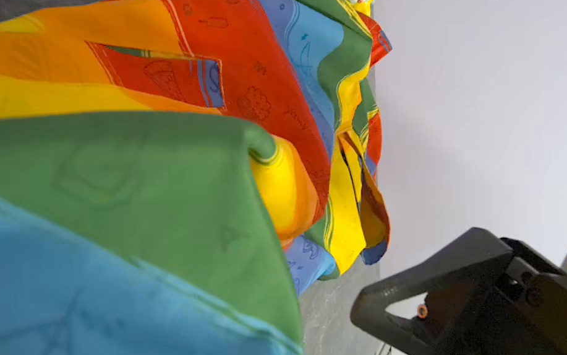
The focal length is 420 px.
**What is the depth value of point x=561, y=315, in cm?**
16.7

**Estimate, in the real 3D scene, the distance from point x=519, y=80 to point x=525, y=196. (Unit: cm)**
17.7

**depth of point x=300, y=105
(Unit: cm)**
24.2

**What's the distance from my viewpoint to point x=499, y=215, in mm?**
719

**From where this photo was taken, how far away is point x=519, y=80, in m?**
0.693

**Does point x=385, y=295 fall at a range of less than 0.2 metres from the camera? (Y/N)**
Y

